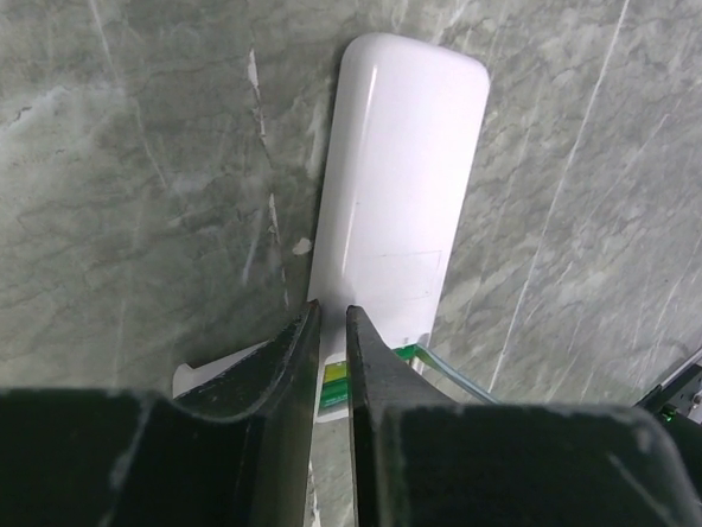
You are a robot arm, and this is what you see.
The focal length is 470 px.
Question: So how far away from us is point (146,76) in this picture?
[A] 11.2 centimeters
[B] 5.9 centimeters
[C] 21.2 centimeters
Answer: A

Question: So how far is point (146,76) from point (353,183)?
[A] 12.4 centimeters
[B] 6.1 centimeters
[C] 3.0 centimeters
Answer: B

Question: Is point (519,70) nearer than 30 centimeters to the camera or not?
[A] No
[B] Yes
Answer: B

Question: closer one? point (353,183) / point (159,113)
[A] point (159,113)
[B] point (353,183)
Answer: A

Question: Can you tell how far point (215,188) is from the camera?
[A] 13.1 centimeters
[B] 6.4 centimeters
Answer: A

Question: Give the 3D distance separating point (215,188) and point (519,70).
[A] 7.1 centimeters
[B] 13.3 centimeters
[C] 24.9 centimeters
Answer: B

